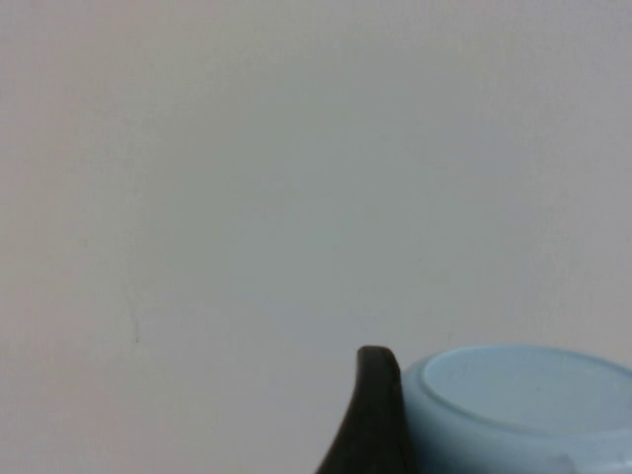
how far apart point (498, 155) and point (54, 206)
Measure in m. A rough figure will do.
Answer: 0.29 meters.
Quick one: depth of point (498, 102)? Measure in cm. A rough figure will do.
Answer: 39 centimeters.
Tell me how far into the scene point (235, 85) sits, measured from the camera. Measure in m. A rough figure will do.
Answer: 0.38 meters.
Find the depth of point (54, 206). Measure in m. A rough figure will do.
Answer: 0.38 meters.
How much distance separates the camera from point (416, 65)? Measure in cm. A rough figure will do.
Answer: 39 centimeters.
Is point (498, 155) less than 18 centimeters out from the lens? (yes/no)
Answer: No.
